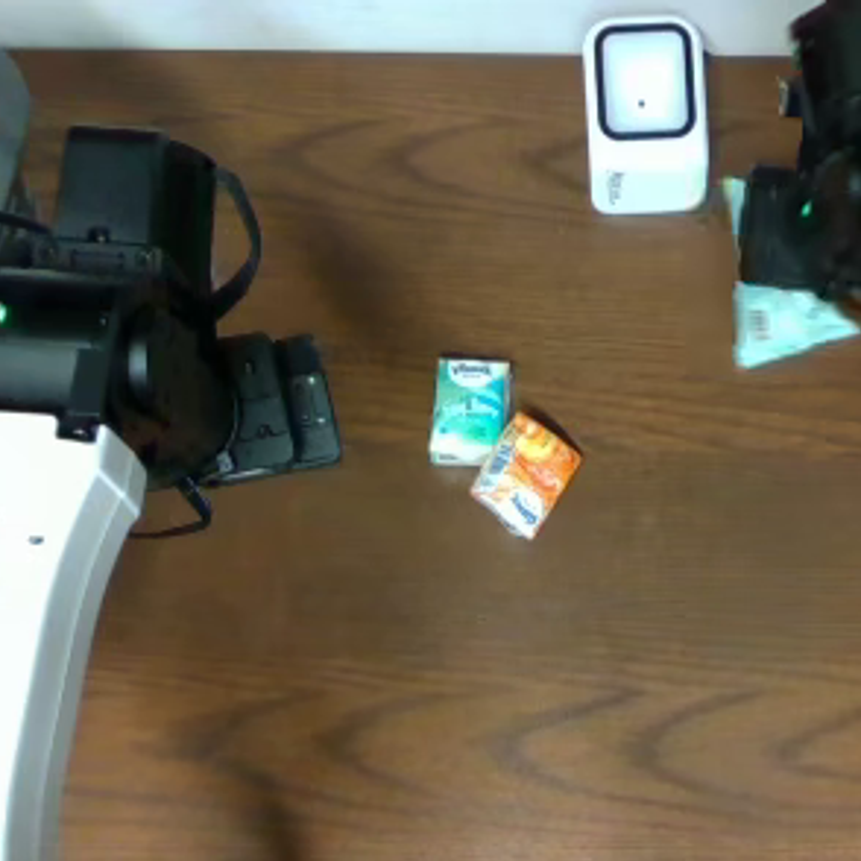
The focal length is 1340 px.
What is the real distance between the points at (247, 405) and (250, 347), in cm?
2.8
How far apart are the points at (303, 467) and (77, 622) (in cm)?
21.6
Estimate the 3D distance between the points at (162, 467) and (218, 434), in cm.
2.9
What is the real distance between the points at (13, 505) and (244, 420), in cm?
21.0
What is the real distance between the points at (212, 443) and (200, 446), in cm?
1.3
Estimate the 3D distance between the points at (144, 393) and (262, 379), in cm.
17.2
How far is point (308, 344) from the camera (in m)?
0.670
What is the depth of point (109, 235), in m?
0.517
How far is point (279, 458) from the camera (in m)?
0.639
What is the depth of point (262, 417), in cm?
64.0
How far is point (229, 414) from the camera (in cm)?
61.7
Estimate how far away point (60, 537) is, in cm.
43.7
